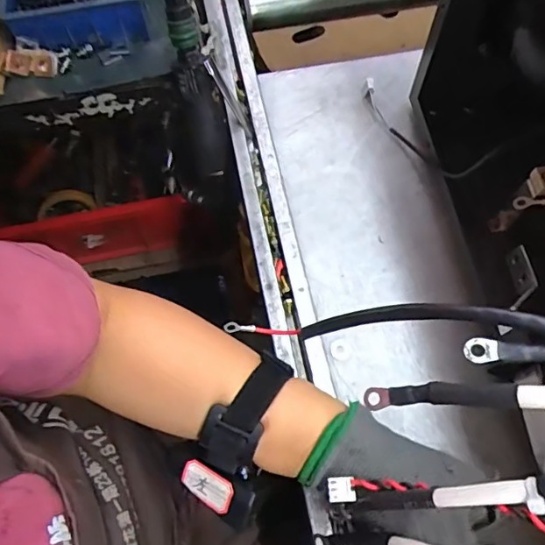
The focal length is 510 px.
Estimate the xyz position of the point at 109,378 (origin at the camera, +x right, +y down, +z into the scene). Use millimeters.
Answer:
(-102, 66, 322)

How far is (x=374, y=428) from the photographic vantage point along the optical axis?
0.989 ft

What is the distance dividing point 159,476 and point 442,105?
438 mm

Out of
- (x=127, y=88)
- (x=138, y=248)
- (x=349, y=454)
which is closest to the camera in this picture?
(x=349, y=454)

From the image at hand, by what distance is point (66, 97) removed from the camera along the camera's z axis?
49.2cm

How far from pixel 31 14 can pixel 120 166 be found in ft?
1.30

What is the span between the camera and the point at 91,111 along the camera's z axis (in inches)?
20.16

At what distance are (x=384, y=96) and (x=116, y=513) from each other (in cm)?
44.8

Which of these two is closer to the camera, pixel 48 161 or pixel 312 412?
pixel 312 412

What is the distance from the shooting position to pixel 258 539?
0.49 metres

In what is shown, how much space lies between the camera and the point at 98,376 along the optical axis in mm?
324

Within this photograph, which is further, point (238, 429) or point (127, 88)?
point (127, 88)

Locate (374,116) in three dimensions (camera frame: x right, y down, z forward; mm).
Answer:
(104, -158, 511)

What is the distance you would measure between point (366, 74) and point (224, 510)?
1.380ft

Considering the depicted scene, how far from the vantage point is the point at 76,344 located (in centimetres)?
26.8

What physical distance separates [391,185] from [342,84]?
5.07 inches

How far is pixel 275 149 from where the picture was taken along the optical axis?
0.50m

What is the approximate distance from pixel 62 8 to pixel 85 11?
20 mm

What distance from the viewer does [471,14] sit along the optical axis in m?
0.41

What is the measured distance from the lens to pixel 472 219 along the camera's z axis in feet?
1.81

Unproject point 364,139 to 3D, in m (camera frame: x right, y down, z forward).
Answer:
(0.091, -0.132, 0.500)

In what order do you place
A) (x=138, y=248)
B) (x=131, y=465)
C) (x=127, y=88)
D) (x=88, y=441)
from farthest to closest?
1. (x=138, y=248)
2. (x=127, y=88)
3. (x=131, y=465)
4. (x=88, y=441)

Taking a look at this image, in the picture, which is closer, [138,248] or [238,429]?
[238,429]
